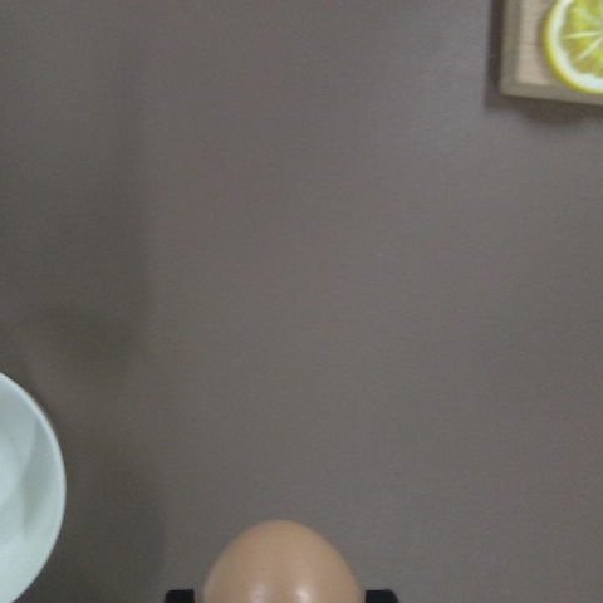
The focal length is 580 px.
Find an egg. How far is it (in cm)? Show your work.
Location: (279, 562)
Endpoints: (215, 561), (344, 561)
Span in pixels = 344 - 215 = 129 px
Physical span ≈ 3.5 cm
Depth = focal length × physical span / span in pixels = 580 × 3.5 / 129 = 15.7 cm
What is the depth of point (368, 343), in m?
0.304
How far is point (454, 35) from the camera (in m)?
0.309
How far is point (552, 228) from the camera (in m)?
0.313
